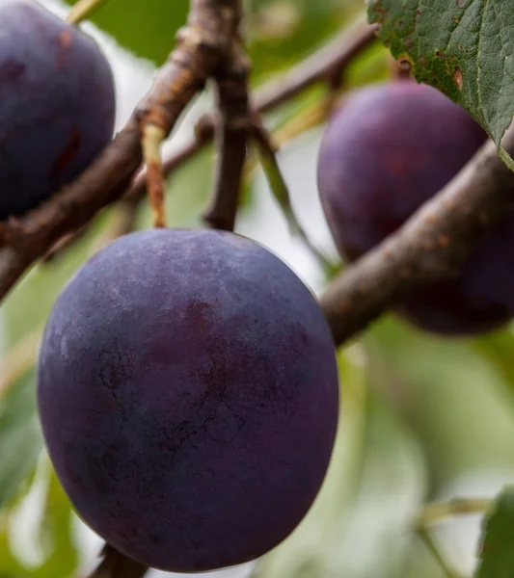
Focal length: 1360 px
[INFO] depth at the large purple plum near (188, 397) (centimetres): 15.6
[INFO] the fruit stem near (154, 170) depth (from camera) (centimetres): 17.2
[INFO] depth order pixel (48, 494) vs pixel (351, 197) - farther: pixel (48, 494)
